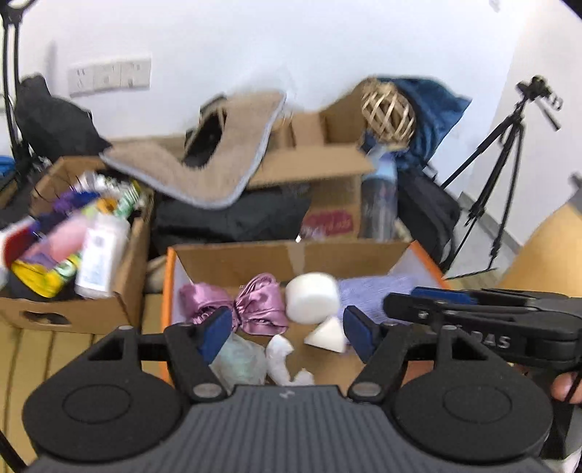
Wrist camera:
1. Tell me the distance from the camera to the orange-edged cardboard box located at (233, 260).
about 30.5 cm
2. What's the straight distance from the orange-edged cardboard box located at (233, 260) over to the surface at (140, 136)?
about 60.2 cm
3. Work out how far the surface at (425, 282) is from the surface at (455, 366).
about 31.0 cm
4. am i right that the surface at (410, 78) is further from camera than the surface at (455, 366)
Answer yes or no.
yes
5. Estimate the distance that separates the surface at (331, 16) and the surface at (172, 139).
about 56.9 cm
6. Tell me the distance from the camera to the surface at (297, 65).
about 64.2 cm
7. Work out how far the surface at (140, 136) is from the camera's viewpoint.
about 65.3 cm
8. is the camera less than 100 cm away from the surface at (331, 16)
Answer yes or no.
yes
